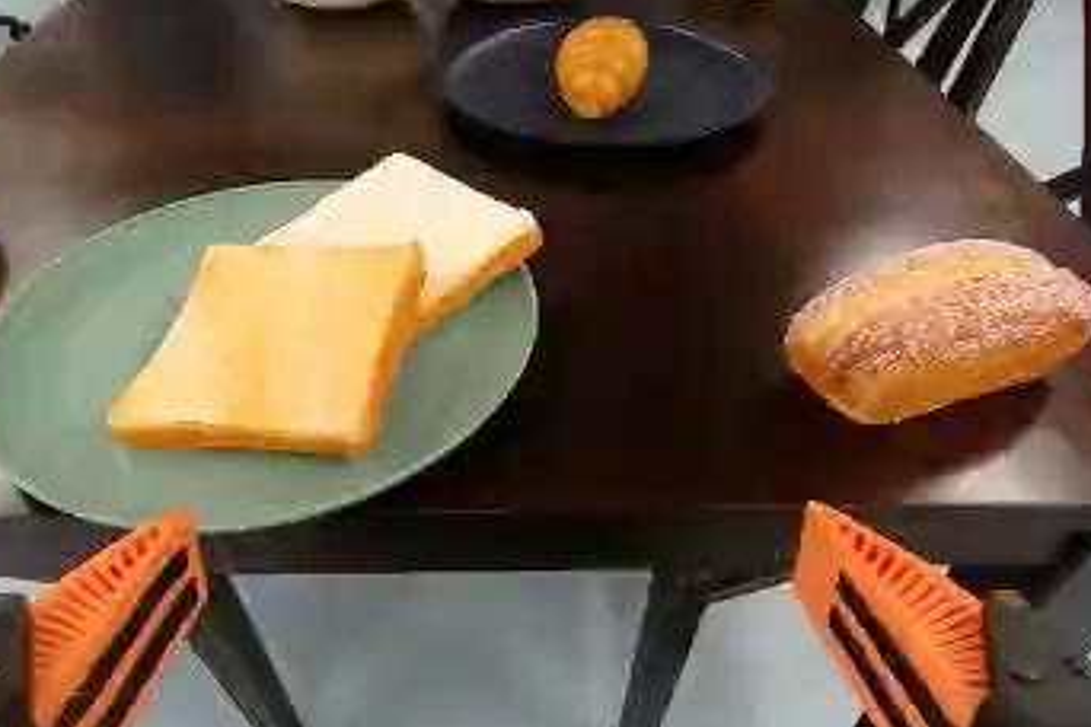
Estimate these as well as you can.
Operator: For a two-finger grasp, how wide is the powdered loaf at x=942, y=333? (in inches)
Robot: 2.6 in
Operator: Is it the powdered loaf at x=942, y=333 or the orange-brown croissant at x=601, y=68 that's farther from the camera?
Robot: The orange-brown croissant
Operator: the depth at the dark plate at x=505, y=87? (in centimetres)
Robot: 58.3 cm
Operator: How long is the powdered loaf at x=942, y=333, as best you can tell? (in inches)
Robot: 5.0 in
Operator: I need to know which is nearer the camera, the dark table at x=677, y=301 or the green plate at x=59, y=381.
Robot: The green plate
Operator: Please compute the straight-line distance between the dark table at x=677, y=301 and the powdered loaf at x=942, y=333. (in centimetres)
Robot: 12.4 cm
